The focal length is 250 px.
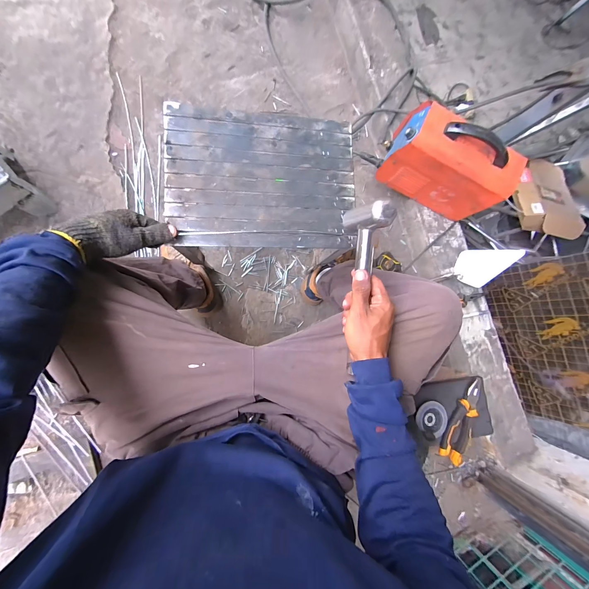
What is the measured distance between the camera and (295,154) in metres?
0.477

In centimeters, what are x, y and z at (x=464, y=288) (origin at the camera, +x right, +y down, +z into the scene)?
(57.9, -2.1, 86.0)

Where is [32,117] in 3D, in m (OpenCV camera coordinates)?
(-0.800, -0.542, 0.769)

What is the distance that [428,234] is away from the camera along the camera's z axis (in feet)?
2.775

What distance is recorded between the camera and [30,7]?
78.3cm

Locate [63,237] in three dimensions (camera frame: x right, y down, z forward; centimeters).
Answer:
(-28.1, -6.9, 30.6)

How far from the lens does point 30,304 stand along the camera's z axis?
25.1 cm

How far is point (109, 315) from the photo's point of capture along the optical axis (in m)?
0.343

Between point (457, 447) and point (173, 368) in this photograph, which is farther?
point (457, 447)

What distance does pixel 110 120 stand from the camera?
0.803m

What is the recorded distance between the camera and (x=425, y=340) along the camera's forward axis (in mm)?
390

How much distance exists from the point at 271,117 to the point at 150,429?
55.7 cm

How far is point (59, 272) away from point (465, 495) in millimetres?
1290

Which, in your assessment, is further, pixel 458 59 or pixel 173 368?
pixel 458 59

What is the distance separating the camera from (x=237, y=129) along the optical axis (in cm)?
45.8

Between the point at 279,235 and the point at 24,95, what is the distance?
984 millimetres

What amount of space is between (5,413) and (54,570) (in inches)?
4.77

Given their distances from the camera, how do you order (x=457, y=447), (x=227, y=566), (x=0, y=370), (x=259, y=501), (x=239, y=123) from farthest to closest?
(x=457, y=447)
(x=239, y=123)
(x=259, y=501)
(x=0, y=370)
(x=227, y=566)

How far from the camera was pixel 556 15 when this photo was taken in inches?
55.95

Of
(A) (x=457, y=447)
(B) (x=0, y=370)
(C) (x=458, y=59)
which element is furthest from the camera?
(C) (x=458, y=59)

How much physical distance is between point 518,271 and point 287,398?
2.974 feet

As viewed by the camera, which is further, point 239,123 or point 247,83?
point 247,83

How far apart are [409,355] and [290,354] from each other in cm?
18.9
